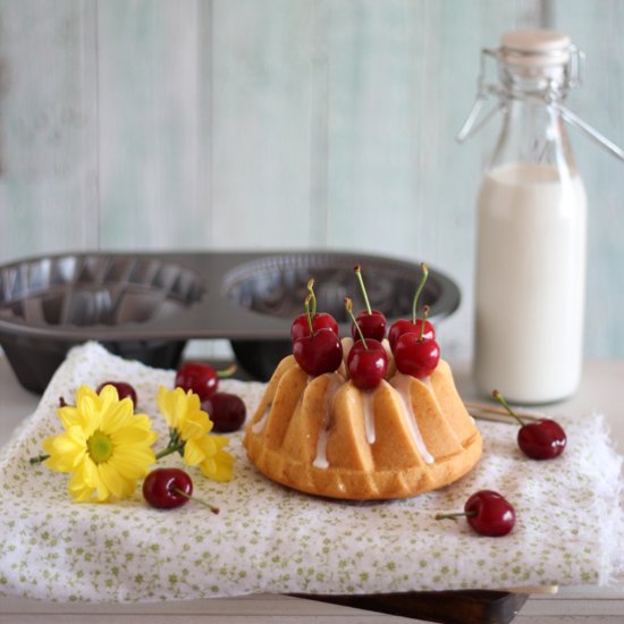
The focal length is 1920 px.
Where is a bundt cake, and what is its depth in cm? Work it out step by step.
Pixel: (361, 433)
Edges: (247, 429), (479, 436)
Apparent span = √((479 − 247)² + (436 − 429)²) = 232 px
True span ≈ 11.1 cm
Depth = focal length × true span ÷ apparent span = 1920 × 11.1 ÷ 232 = 91.9 cm
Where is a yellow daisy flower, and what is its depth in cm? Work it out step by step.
Pixel: (101, 445)
Edges: (101, 502), (106, 386)
Apparent span = √((106 − 101)² + (502 − 386)²) = 116 px
True span ≈ 5.6 cm
Depth = focal length × true span ÷ apparent span = 1920 × 5.6 ÷ 116 = 92.7 cm
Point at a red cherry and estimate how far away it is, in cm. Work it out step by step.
Pixel: (487, 514)
Edges: (437, 514), (515, 517)
Apparent span = √((515 − 437)² + (517 − 514)²) = 78 px
True span ≈ 3.6 cm
Depth = focal length × true span ÷ apparent span = 1920 × 3.6 ÷ 78 = 88.6 cm
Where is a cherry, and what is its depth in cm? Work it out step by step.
Pixel: (365, 357)
Edges: (348, 297), (372, 387)
Apparent span = √((372 − 348)² + (387 − 297)²) = 93 px
True span ≈ 4.4 cm
Depth = focal length × true span ÷ apparent span = 1920 × 4.4 ÷ 93 = 90.8 cm
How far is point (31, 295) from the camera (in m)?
1.220
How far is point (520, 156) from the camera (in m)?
1.121
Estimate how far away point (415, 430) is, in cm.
92.3
